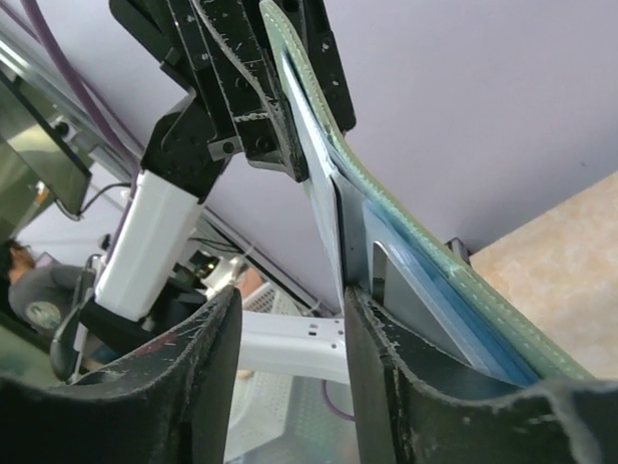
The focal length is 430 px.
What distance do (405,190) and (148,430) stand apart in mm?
672

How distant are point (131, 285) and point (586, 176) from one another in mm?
630

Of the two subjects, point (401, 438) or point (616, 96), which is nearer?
point (401, 438)

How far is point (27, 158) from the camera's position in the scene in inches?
29.21

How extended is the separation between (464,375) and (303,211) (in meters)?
0.668

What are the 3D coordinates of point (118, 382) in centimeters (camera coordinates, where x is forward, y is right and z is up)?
(6.8, -3.0, -2.4)

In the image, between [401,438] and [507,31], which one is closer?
[401,438]

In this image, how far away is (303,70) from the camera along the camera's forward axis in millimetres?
119

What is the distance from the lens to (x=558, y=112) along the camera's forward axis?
58.9cm

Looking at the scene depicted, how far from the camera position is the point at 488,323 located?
3.64 inches

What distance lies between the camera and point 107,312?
1.415ft

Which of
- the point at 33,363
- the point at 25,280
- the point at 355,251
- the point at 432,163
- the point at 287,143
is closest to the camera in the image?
the point at 355,251

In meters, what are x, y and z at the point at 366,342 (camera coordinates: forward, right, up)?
(0.098, 0.013, -0.025)

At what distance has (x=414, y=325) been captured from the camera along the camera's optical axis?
0.116 metres

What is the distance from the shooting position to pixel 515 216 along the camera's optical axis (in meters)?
0.690

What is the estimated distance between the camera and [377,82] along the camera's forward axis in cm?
60.7

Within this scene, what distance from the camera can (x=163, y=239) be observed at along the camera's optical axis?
1.262 ft

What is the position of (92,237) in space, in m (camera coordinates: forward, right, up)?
(3.532, -1.782, -0.041)

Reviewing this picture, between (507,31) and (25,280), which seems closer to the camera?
(507,31)

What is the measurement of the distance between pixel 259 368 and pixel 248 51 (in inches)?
14.18

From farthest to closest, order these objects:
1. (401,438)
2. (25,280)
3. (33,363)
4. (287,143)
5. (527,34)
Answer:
(33,363) → (25,280) → (527,34) → (287,143) → (401,438)

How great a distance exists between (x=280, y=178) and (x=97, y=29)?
345mm

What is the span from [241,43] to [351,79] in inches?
18.22
